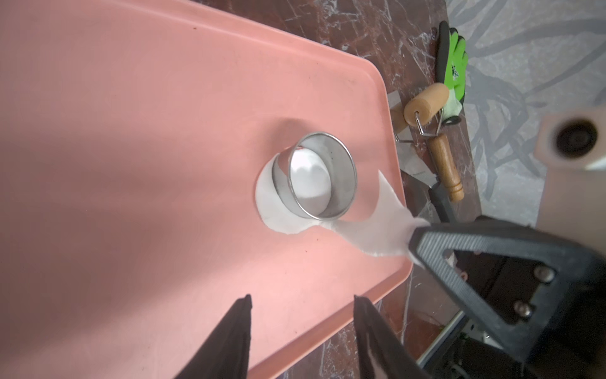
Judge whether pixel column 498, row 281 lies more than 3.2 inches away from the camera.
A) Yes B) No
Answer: A
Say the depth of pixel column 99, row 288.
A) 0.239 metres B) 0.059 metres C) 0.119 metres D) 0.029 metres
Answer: C
